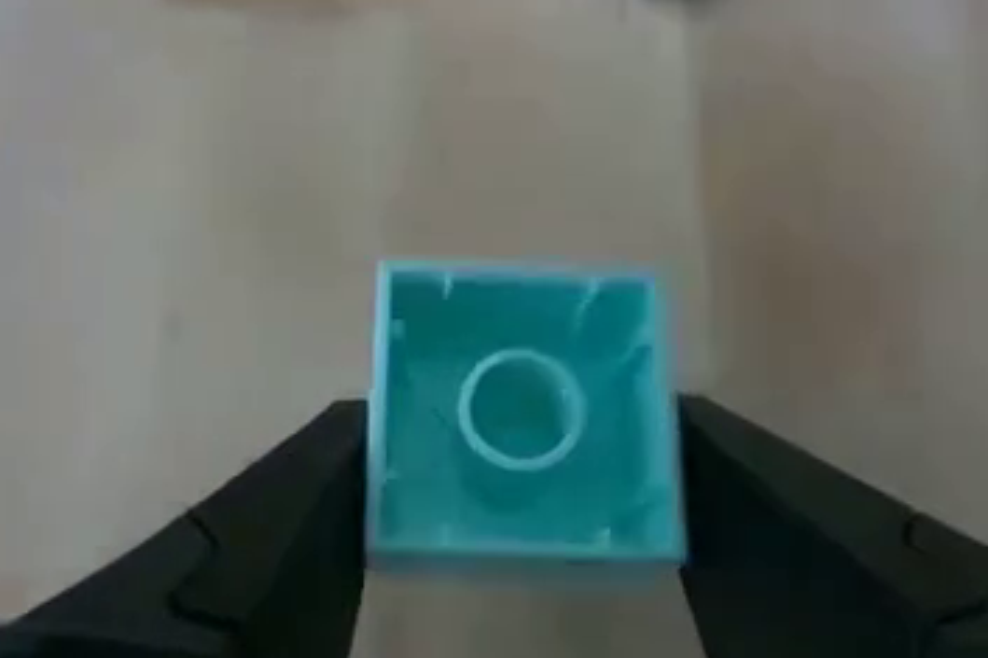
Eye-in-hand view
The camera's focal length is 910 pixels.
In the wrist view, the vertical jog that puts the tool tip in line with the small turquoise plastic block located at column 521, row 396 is 0.011 meters up.
